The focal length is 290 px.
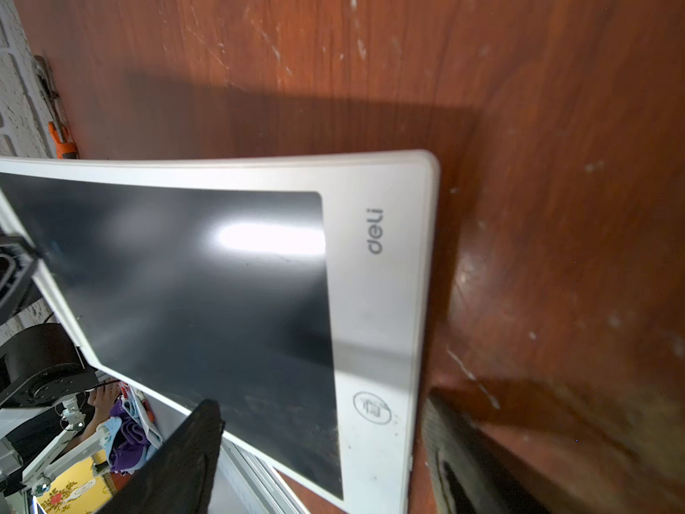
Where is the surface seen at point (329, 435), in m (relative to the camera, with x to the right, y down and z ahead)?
(-0.006, 0.068, 0.118)

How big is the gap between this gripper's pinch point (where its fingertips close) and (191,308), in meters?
0.078

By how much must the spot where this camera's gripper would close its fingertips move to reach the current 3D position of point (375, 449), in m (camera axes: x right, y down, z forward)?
(0.016, 0.016, 0.012)

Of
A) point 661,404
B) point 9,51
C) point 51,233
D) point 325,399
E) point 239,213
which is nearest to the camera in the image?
point 661,404

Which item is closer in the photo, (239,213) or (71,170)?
(239,213)

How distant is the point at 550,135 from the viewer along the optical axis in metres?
0.055

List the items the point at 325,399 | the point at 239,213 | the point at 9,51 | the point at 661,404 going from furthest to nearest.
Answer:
the point at 9,51, the point at 325,399, the point at 239,213, the point at 661,404

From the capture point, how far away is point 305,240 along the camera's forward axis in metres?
0.081

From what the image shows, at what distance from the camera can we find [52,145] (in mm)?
513

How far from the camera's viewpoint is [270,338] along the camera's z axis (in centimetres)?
10.9

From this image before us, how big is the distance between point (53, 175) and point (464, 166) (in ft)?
0.598

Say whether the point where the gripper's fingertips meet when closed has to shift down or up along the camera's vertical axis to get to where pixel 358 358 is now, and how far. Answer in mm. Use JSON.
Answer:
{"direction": "up", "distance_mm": 20}

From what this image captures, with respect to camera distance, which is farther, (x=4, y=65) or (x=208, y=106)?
(x=4, y=65)

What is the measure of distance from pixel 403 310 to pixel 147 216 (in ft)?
0.347

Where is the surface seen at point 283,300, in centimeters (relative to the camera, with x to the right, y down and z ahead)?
(-2.0, 1.4, 9.6)

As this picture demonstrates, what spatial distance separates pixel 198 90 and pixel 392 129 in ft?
0.338

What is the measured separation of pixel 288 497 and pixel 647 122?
26.9cm

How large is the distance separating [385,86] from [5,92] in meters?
0.731

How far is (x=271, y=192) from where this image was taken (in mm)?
79

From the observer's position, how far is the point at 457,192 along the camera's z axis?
6.8cm

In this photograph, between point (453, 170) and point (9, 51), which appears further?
point (9, 51)

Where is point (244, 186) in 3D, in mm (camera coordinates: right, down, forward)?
(-29, -19, 83)

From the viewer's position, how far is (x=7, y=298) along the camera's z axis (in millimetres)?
185

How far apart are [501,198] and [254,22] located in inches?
3.63

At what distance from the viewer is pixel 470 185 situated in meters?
0.066

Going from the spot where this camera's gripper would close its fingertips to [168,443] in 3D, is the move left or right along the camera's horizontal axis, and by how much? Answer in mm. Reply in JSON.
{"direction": "left", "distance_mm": 40}

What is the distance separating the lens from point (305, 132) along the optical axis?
0.093 meters
